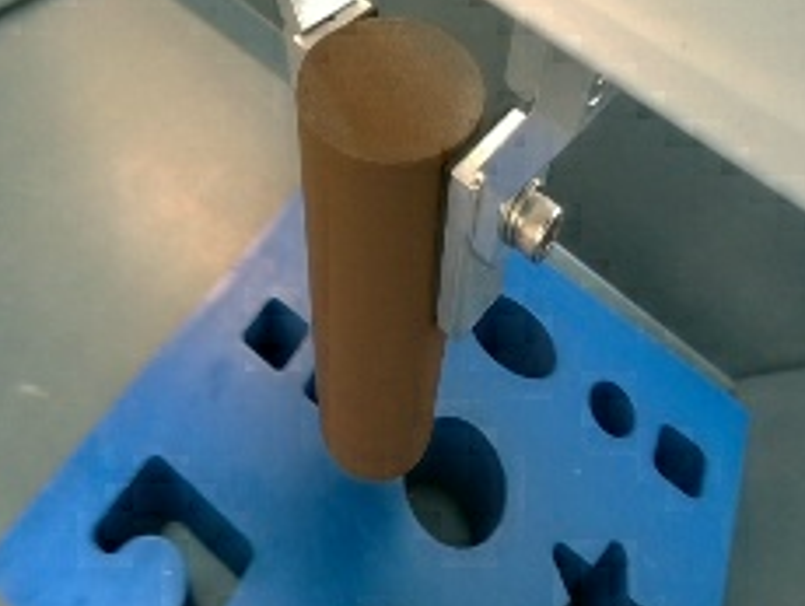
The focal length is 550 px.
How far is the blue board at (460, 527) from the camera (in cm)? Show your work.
Actual span ≈ 26.1 cm
Endpoints: (63, 466), (727, 569)
Apparent span = √((727 - 63)² + (569 - 466)²) = 672 px
Depth = focal length × actual span / apparent span = 550 × 26.1 / 672 = 21.4 cm
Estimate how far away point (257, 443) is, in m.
0.214
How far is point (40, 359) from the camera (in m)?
0.270
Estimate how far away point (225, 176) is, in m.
0.344
